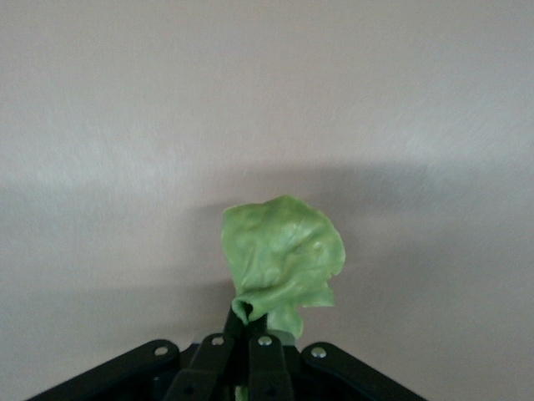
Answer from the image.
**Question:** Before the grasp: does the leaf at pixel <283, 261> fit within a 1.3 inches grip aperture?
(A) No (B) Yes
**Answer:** A

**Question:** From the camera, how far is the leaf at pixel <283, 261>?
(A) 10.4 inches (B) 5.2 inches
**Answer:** B

